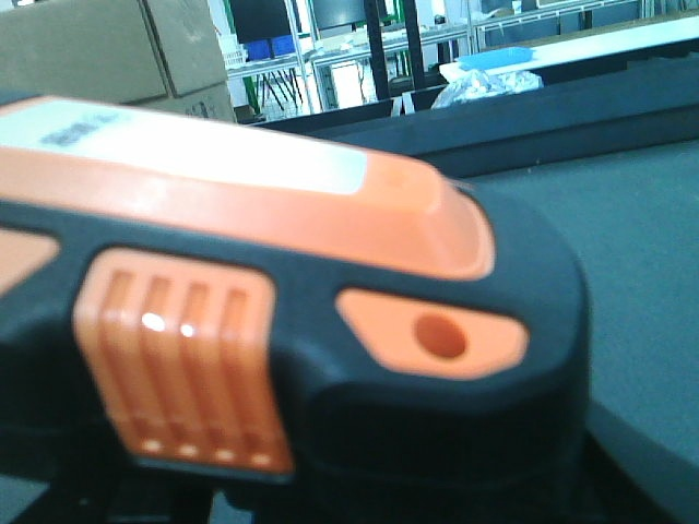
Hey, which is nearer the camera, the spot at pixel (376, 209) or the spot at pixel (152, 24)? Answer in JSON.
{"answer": "spot at pixel (376, 209)"}
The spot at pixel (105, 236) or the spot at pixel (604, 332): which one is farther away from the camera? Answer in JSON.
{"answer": "spot at pixel (604, 332)"}
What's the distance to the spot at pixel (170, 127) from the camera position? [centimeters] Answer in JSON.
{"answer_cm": 8.9}
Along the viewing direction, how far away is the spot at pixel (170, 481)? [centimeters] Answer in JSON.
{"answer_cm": 7.3}
